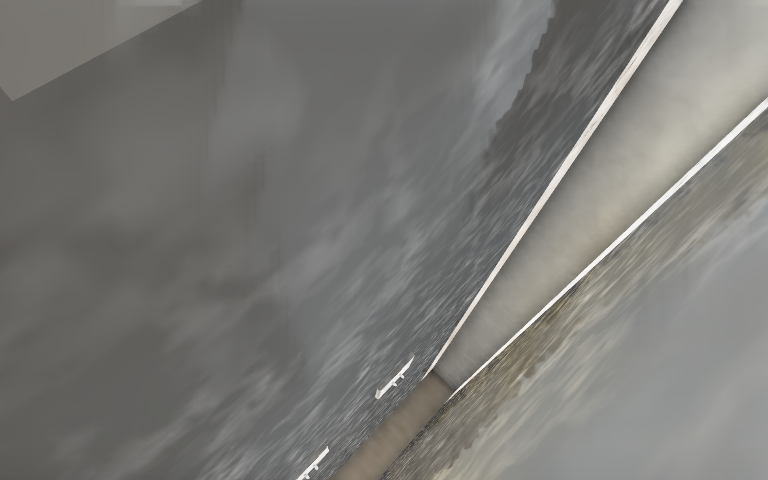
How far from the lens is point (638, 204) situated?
0.689m

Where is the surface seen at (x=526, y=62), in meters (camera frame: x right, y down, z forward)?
(0.072, -0.090, 0.249)

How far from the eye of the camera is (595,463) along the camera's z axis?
0.473 ft

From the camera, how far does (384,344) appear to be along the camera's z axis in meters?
0.537

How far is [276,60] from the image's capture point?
0.112 meters

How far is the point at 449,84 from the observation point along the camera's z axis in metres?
0.195

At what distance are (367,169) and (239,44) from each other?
0.094m

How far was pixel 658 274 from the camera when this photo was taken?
278mm

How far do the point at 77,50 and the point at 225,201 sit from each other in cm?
6.1

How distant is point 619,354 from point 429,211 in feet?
0.437

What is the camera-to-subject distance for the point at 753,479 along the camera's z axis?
0.266 feet

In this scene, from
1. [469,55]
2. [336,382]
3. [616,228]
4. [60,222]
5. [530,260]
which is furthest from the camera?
[530,260]

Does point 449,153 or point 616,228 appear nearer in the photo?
point 449,153

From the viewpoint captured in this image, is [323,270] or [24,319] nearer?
[24,319]

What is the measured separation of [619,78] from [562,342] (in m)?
0.298

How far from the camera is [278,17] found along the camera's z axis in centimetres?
10.4

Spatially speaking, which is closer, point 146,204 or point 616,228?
point 146,204

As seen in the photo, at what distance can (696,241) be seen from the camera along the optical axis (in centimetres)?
25.9

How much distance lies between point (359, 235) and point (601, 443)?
0.432 feet

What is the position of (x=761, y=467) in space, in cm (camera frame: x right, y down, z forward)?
(6.2, 3.8, 8.2)

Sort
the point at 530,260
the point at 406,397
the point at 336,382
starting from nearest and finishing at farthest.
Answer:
the point at 336,382 → the point at 530,260 → the point at 406,397

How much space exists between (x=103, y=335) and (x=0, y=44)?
0.285 feet

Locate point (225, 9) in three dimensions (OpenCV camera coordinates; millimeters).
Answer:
(-30, -43, 93)
